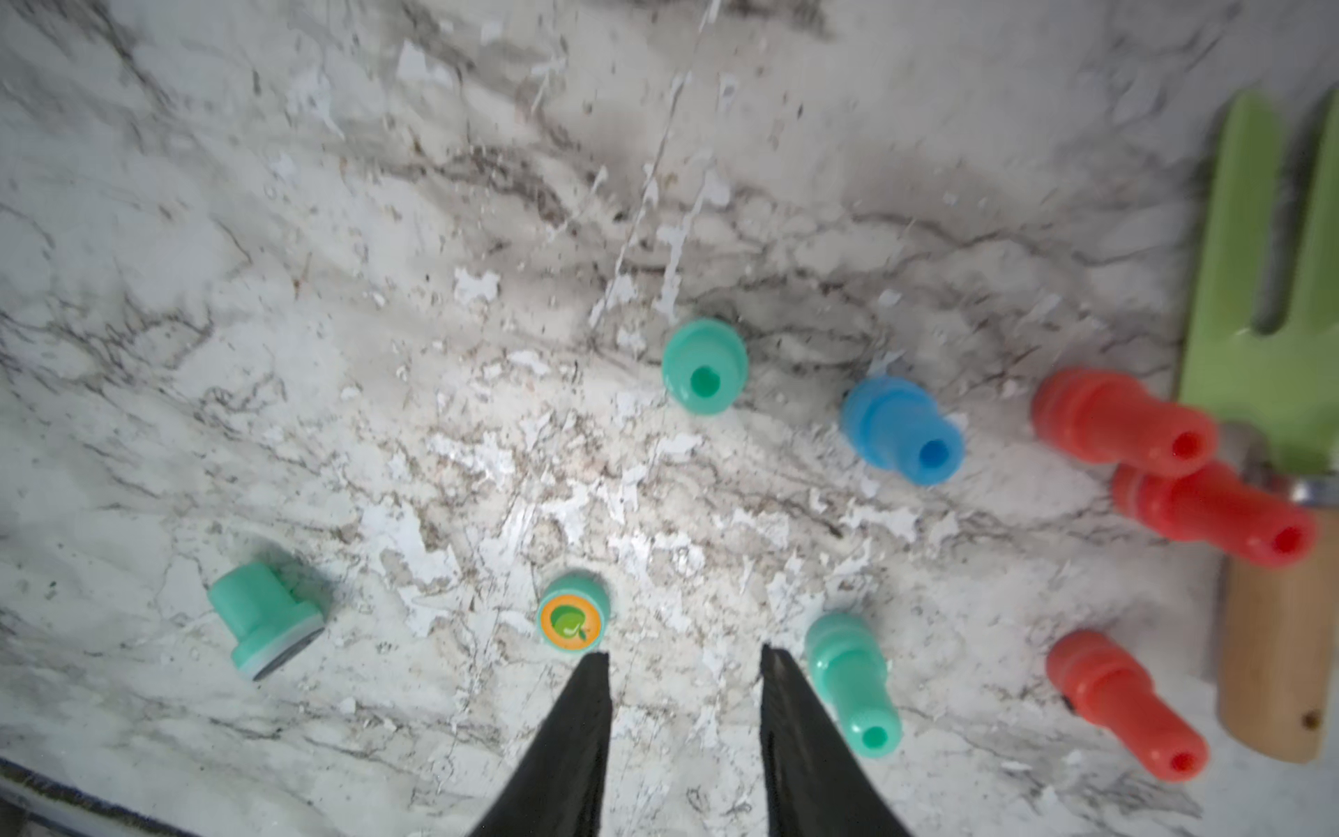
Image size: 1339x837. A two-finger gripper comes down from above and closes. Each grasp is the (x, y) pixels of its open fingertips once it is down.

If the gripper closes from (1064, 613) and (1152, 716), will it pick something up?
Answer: Yes

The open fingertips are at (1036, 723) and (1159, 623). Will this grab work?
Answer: Yes

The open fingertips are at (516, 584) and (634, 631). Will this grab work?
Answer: Yes

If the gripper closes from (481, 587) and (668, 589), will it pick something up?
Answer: Yes

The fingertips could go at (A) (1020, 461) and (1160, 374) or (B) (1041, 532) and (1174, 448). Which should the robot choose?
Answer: A

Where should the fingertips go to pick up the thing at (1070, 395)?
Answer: [[1047, 485], [1123, 329]]

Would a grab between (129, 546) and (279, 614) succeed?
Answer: No

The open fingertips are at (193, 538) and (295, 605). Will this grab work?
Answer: No

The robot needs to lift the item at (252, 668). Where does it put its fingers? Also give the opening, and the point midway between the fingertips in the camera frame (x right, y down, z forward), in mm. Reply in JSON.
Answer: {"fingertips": [[204, 577], [353, 634]], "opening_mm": 58, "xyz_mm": [-148, 67, 176]}

